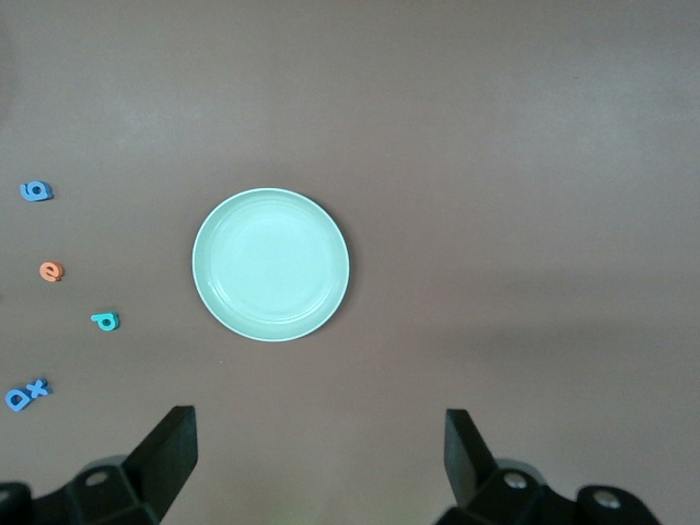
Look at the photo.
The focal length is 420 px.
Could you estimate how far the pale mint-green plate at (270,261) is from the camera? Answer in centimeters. 55.5 cm.
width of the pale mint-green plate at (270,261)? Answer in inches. 7.8 in.
